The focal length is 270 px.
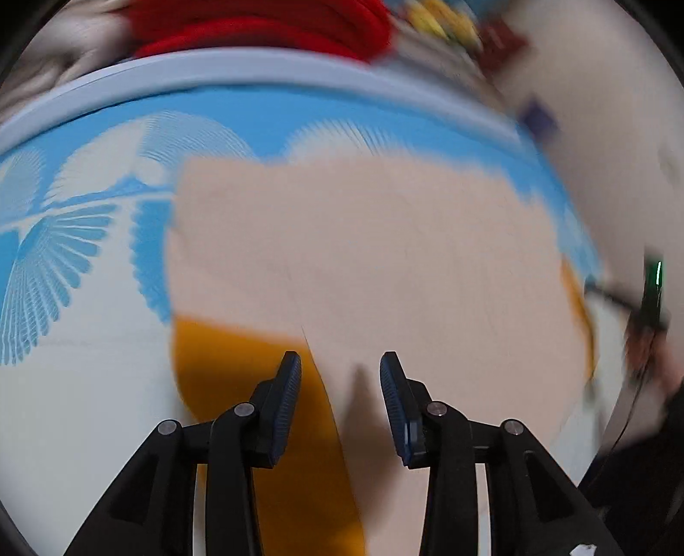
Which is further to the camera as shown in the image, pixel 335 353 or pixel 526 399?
pixel 526 399

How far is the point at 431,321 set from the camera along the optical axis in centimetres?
21.3

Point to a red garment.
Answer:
[265,23]

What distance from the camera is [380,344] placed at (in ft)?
0.615

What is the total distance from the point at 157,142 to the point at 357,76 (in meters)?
0.384

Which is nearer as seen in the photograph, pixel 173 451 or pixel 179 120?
pixel 173 451

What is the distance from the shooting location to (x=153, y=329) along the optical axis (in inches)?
5.84

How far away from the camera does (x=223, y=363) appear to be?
148 mm

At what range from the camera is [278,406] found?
0.080 m

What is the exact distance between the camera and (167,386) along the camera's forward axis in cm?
13.6

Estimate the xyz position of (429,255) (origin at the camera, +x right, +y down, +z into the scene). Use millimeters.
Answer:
(84, -22, 246)

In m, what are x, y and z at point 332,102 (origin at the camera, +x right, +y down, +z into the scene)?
(-0.014, -0.284, 0.361)

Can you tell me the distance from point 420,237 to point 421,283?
2.10 inches

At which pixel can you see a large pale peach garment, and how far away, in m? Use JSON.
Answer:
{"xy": [385, 256], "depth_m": 0.225}

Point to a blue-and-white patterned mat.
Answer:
(84,256)

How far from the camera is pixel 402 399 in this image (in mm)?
84

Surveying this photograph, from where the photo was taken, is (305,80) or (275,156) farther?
(305,80)

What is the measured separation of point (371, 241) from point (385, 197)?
6.4cm

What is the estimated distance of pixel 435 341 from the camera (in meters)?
0.206

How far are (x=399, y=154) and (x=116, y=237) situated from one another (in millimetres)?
326
